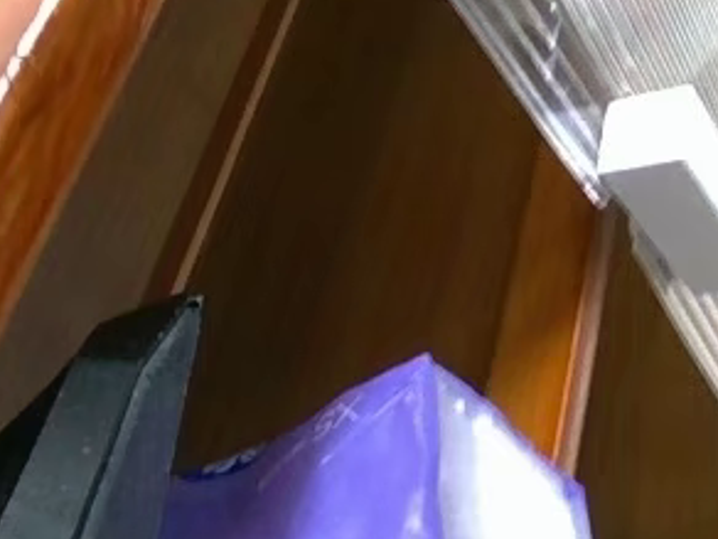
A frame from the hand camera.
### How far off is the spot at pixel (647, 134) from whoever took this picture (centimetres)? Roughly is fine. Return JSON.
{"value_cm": 18}

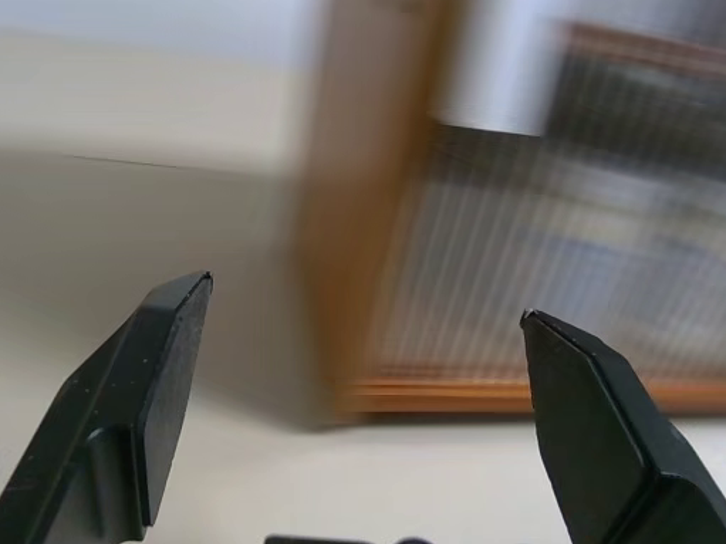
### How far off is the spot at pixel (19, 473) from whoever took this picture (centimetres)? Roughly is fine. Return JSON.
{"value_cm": 6}

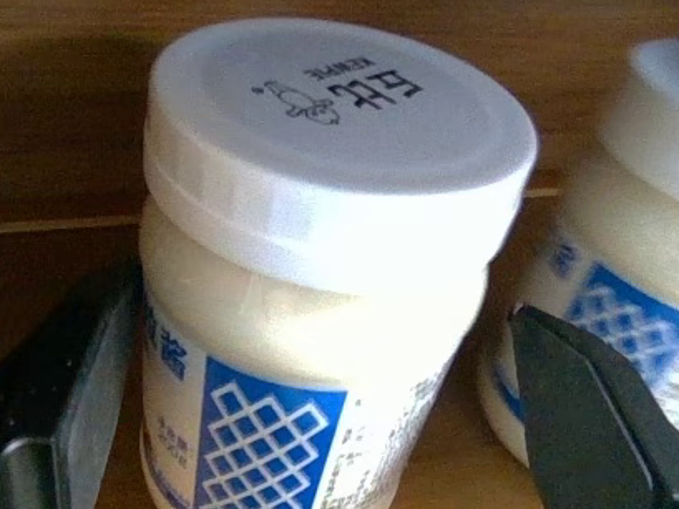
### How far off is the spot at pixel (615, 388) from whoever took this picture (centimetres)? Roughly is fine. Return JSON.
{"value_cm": 9}

